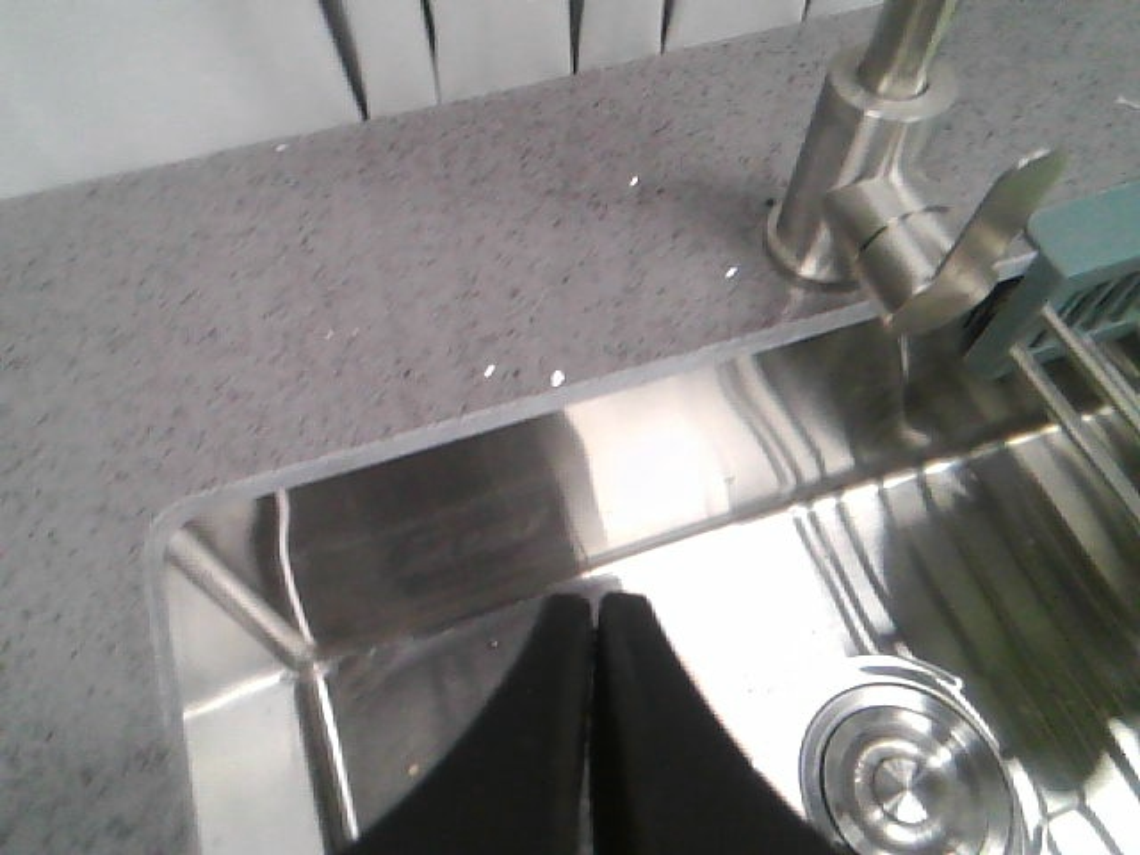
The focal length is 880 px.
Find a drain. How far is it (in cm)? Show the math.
Position in the image: (900, 775)
Opposite edges: (802, 769), (1003, 769)
Size in pixels = 1003 − 802 = 201 px
True size ≈ 10.3 cm
Depth = focal length × true size / size in pixels = 880 × 10.3 / 201 = 45.1 cm
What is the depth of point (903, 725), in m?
0.466
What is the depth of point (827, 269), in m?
0.363
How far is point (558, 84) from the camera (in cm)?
42.7
